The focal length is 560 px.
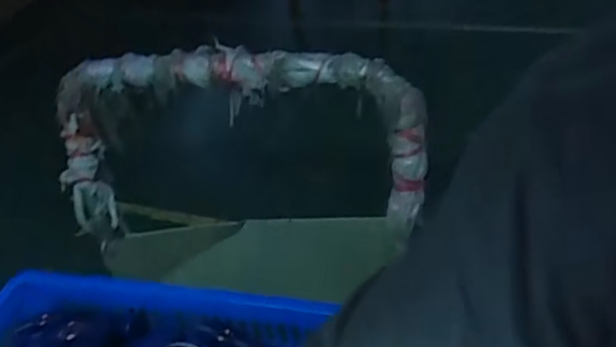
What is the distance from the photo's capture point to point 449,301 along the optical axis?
23.4 cm

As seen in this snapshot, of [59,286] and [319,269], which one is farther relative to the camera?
[319,269]

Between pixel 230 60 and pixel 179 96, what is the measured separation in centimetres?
9.9

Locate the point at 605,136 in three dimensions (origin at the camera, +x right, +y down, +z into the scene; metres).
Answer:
(0.104, -0.013, 0.193)

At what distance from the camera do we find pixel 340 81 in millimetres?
658

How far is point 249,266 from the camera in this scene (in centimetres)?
94.8

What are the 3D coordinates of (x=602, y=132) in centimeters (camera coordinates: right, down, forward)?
(10.3, -1.4, 19.4)

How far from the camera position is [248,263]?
0.945m

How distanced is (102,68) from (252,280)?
0.431 meters

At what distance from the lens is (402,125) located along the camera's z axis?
25.83 inches

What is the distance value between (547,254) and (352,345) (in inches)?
4.59

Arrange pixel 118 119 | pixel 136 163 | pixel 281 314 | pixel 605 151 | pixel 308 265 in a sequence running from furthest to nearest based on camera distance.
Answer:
pixel 136 163 > pixel 308 265 > pixel 118 119 > pixel 281 314 > pixel 605 151

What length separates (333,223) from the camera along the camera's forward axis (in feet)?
2.803

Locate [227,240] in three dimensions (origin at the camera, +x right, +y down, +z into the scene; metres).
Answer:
(-0.134, 0.112, 0.922)

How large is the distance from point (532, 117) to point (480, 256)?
5.9 centimetres

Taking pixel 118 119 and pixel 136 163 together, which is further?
pixel 136 163

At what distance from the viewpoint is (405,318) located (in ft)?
0.836

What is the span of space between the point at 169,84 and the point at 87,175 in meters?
0.221

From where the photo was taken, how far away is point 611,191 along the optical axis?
191 mm

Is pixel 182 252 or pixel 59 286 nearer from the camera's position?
pixel 59 286

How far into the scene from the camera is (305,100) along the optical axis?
696mm

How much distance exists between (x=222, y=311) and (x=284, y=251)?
0.627 ft

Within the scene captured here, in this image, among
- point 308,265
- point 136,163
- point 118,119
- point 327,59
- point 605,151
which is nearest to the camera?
point 605,151
